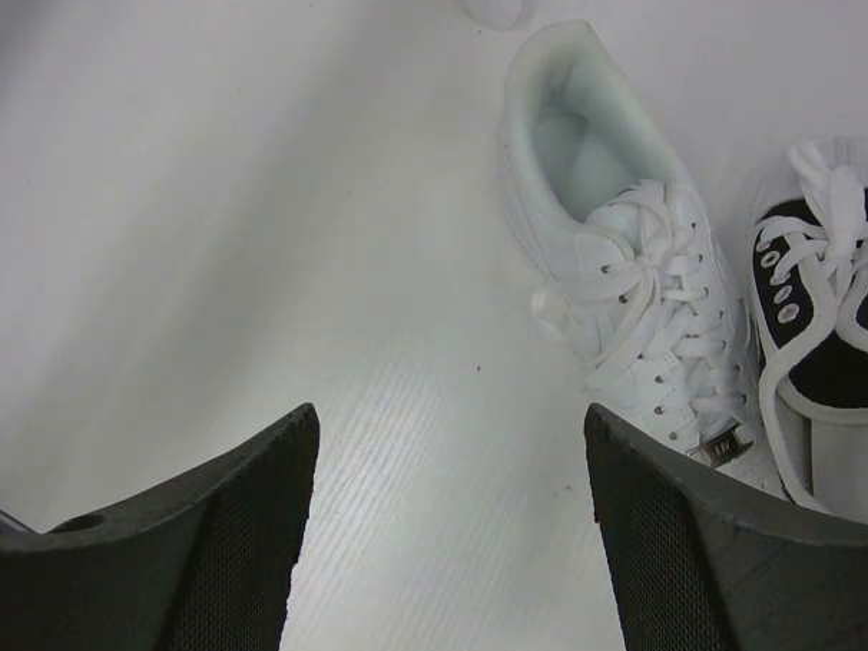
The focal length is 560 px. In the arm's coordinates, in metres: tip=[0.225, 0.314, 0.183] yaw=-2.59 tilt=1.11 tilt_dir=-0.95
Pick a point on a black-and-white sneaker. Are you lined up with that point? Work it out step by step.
Black-and-white sneaker: pixel (845, 311)
Where the gripper would land if lowered vertically: (494, 449)
Error right in the picture ≈ 0.145 m
Error up in the picture ≈ 0.046 m
Picture right, in the arm's axes = (cos(yaw), sin(yaw)) = (cos(-2.59), sin(-2.59)) = (-0.852, -0.524)
Picture up, in the arm's axes = (-sin(yaw), cos(yaw)) = (0.524, -0.852)
Move = error right × picture right + error up × picture up = 0.145 × (-0.852, -0.524) + 0.046 × (0.524, -0.852) = (-0.099, -0.115) m
Target = tip + move = (0.225, 0.314) + (-0.099, -0.115) = (0.126, 0.199) m
Distance to move = √((-0.099)² + (-0.115)²) = 0.152 m
Lined up (within 0.02 m)? 0.152 ≥ 0.02, so no
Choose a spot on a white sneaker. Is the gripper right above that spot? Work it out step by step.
White sneaker: pixel (630, 283)
Where the gripper would land if lowered vertically: (494, 449)
Error right in the picture ≈ 0.061 m
Error up in the picture ≈ 0.057 m
Picture right, in the arm's axes = (cos(yaw), sin(yaw)) = (cos(-2.59), sin(-2.59)) = (-0.852, -0.524)
Picture up, in the arm's axes = (-sin(yaw), cos(yaw)) = (0.524, -0.852)
Move = error right × picture right + error up × picture up = 0.061 × (-0.852, -0.524) + 0.057 × (0.524, -0.852) = (-0.022, -0.081) m
Target = tip + move = (0.225, 0.314) + (-0.022, -0.081) = (0.203, 0.233) m
Distance to move = √((-0.022)² + (-0.081)²) = 0.084 m
Lined up (within 0.02 m)? 0.084 ≥ 0.02, so no
